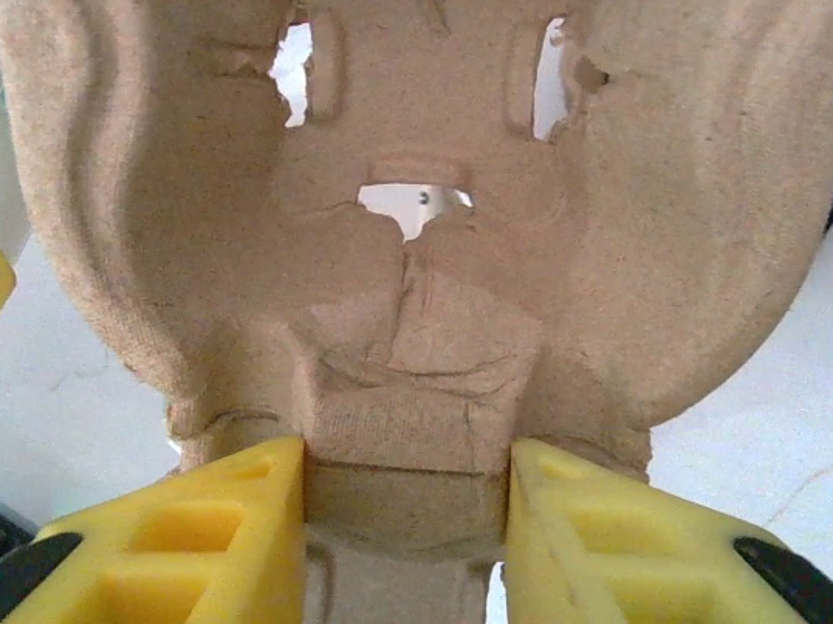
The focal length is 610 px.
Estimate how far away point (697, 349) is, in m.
0.084
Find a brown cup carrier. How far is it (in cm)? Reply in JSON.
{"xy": [629, 251], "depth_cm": 9.5}
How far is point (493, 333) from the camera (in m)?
0.097
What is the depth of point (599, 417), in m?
0.096
